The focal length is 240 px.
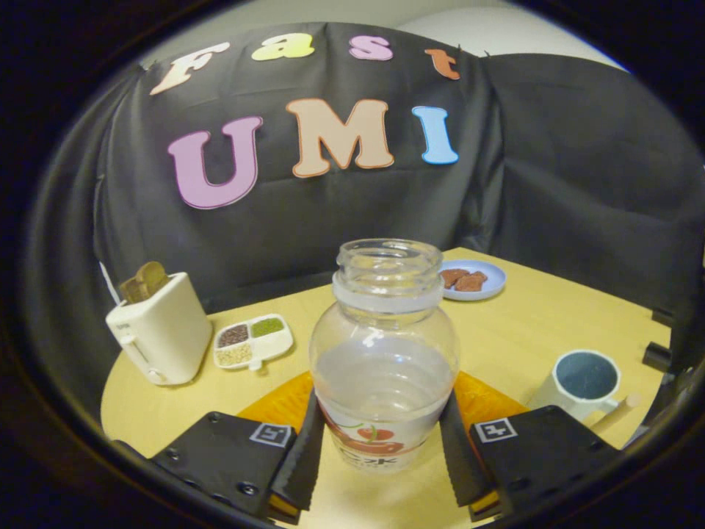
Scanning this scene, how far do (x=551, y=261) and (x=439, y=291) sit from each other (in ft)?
3.62

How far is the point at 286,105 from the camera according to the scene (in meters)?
0.53

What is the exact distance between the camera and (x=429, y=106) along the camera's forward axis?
2.190 feet

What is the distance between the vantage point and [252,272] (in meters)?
0.66

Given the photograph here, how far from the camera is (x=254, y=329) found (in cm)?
42.1

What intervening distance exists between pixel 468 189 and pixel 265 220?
2.430ft

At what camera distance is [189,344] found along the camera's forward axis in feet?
1.03

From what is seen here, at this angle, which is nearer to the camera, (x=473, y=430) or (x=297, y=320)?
(x=473, y=430)

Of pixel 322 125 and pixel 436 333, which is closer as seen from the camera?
pixel 436 333

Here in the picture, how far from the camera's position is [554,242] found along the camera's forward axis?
766mm

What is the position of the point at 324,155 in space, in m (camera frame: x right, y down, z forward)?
(-0.087, -0.355, 0.618)

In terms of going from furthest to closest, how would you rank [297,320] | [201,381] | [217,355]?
[297,320], [217,355], [201,381]

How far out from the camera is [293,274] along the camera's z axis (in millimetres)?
705

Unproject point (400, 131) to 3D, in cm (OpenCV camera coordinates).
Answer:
(14.1, -50.5, 66.9)

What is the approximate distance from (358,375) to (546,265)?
3.738ft

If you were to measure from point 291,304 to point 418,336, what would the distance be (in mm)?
479

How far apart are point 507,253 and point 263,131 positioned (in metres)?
1.14

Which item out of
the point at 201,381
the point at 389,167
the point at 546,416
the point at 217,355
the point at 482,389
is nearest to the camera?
the point at 546,416

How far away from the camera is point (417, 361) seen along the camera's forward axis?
79 mm

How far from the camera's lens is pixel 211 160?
20.68 inches

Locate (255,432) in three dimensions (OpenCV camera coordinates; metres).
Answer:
(-0.039, 0.068, 0.061)

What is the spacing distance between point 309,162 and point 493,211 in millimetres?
773

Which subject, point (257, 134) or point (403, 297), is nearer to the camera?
point (403, 297)
